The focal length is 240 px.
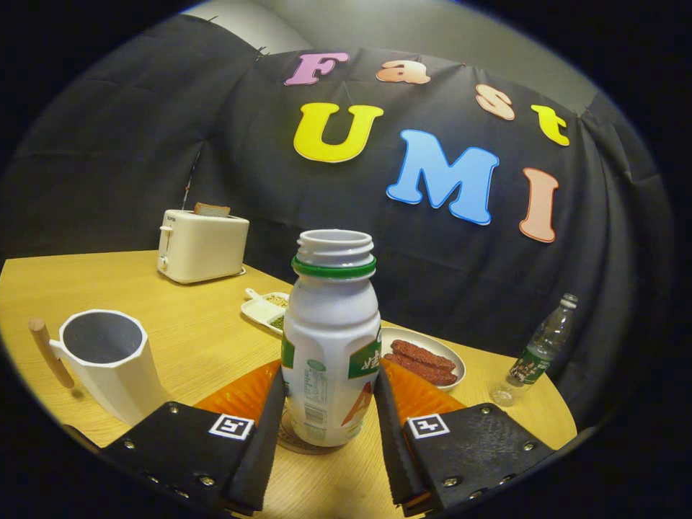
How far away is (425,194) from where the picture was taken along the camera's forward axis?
26.88 inches

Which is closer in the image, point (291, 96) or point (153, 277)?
point (153, 277)

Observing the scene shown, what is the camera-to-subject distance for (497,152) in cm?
60.9

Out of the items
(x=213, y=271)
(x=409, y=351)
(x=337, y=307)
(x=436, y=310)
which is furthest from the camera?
(x=436, y=310)

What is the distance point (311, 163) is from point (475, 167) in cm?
56.0

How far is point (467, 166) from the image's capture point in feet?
2.109

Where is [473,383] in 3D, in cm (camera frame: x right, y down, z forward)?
(24.1, 25.7, 33.1)

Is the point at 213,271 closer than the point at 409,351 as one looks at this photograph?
No

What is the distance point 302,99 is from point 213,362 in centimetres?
105.8

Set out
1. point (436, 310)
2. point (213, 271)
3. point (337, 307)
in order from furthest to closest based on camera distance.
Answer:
point (436, 310)
point (213, 271)
point (337, 307)

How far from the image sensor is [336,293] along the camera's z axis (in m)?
0.096

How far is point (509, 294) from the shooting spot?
0.638 metres

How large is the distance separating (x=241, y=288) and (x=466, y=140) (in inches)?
34.00

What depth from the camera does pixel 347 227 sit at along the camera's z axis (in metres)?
0.746

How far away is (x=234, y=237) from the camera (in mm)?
527

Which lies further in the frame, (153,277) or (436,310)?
(436,310)

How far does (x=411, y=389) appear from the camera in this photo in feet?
0.320

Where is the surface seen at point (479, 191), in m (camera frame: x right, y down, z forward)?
(0.428, -0.252, 0.641)

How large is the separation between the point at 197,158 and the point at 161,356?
111.7 cm

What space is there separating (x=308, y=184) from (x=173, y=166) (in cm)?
68.9

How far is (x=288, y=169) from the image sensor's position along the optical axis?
78.6 cm

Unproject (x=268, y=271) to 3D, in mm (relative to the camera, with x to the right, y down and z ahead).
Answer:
(-281, 48, 827)

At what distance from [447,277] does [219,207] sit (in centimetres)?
68.5
